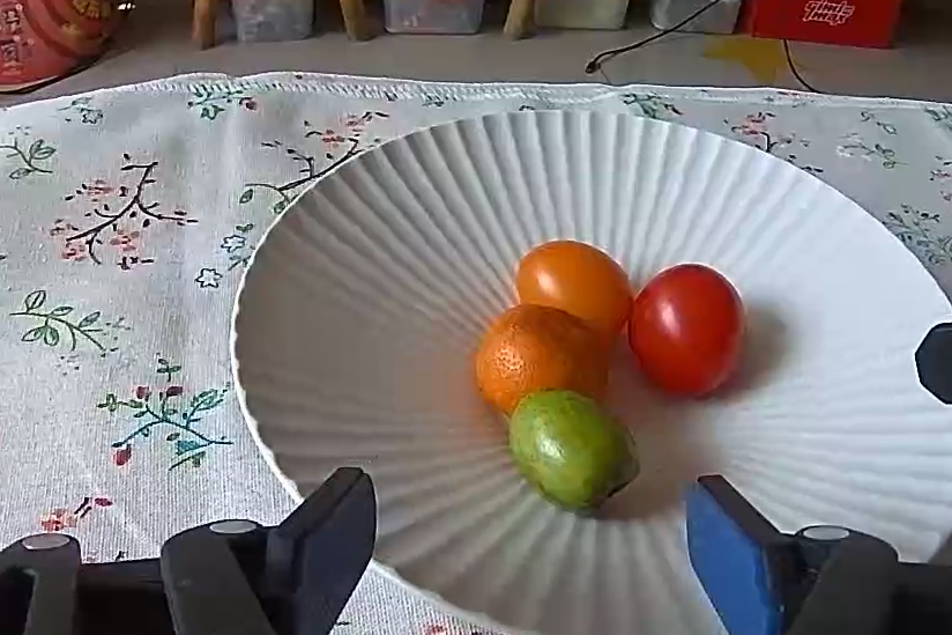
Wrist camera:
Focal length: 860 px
[request] For grasp planning: is the width of the red tomato at pixel (x=684, y=326) more than 0.05 metres? Format: JSON
[reply] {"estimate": false}
[request] The white ribbed plate at pixel (x=372, y=311) stays where it is. Does the red tomato at pixel (x=684, y=326) need to be moved left or right to reach it? Format: JSON
[reply] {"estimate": "left"}
[request] To reach the smooth orange fruit at pixel (x=572, y=282), does the white ribbed plate at pixel (x=372, y=311) need to go left or right, judging by the image? Format: JSON
[reply] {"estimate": "right"}
